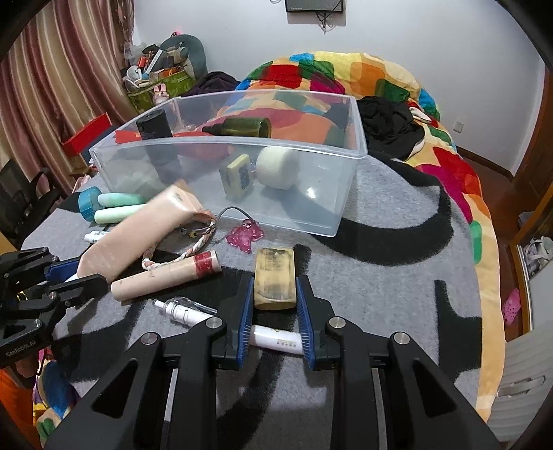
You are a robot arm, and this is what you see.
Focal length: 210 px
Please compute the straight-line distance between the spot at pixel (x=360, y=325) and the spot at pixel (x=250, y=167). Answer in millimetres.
Best guess: 118 mm.
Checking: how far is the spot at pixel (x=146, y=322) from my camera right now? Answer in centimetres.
Roughly 11.3 cm.
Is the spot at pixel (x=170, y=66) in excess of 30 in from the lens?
Yes
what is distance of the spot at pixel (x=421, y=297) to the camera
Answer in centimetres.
Roughly 11.7 cm.
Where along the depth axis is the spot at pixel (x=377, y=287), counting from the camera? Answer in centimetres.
Estimated at 12.7 cm.
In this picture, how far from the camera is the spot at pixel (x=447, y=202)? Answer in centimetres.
The camera is 16.4 cm from the spot at pixel (x=447, y=202).
